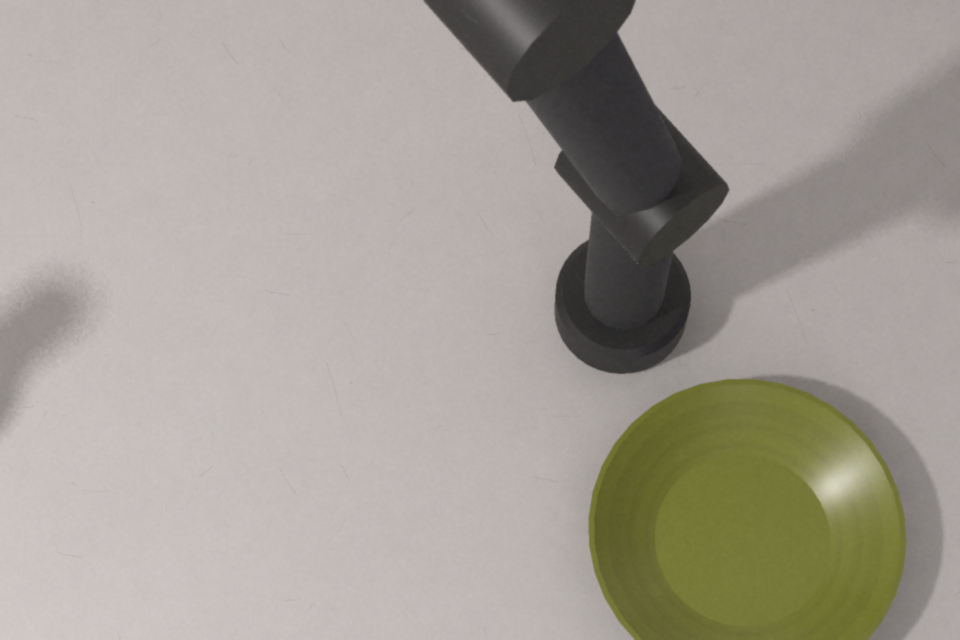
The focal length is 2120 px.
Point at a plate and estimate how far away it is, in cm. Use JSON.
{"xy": [746, 519], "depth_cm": 112.9}
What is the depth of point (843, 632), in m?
1.094
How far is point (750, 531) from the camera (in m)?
1.127
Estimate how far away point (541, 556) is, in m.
1.128
